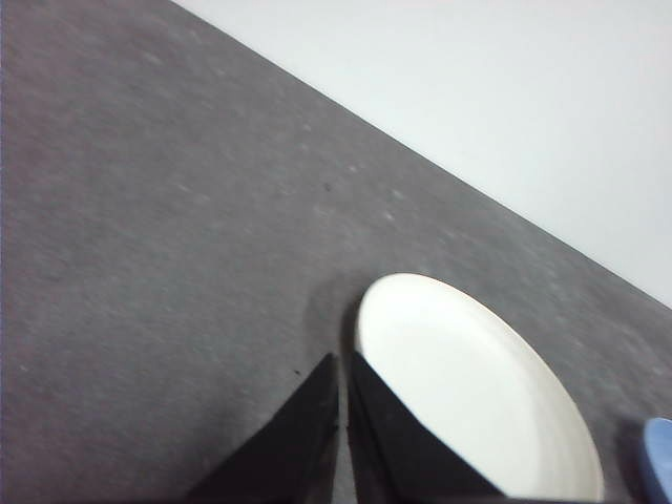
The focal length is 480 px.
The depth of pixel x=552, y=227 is 80.3 cm.
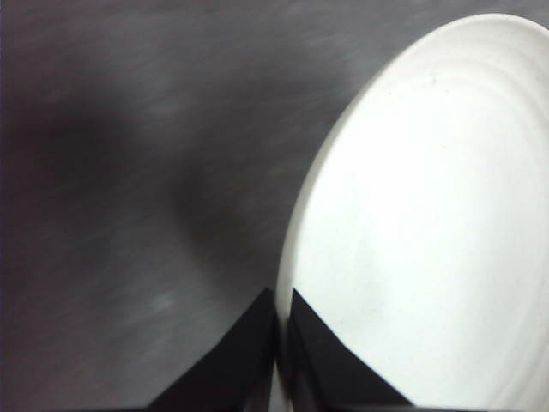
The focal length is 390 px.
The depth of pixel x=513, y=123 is 18.3 cm.
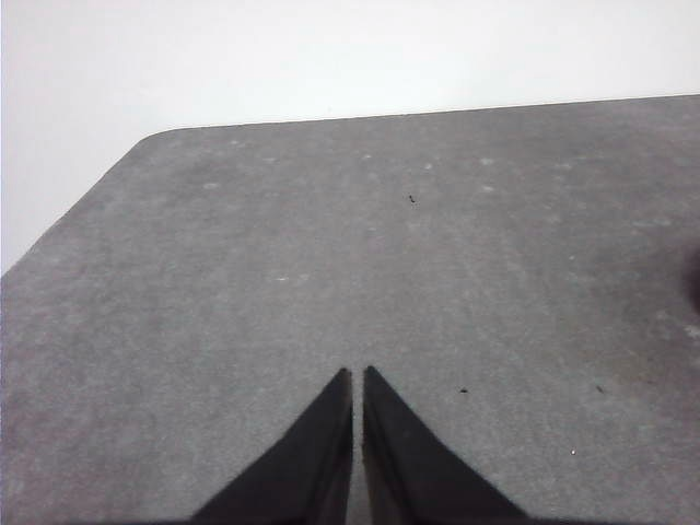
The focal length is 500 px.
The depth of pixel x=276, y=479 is 7.6 cm.
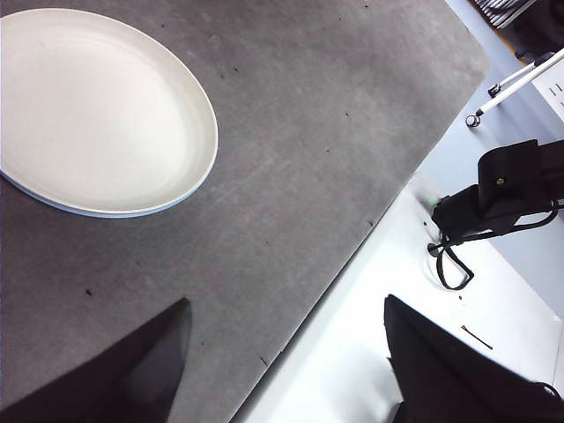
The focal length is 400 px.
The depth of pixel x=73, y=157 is 33.6 cm.
